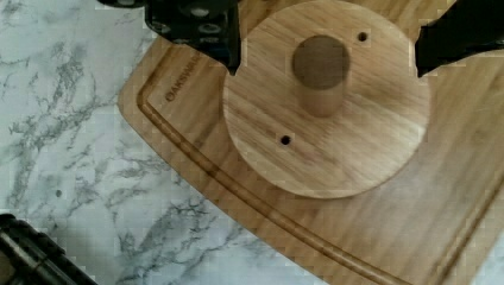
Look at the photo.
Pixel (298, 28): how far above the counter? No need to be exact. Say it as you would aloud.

forty-one millimetres

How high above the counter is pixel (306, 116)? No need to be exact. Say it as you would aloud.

forty-one millimetres

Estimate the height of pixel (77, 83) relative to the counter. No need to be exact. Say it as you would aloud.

zero millimetres

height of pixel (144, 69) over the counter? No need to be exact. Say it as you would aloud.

eighteen millimetres

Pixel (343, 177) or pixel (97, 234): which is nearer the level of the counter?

pixel (97, 234)

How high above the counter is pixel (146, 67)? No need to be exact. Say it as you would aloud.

eighteen millimetres

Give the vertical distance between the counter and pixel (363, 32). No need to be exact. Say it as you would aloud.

forty millimetres

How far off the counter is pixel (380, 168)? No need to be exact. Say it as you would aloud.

forty millimetres

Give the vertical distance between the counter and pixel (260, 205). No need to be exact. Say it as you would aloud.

eighteen millimetres

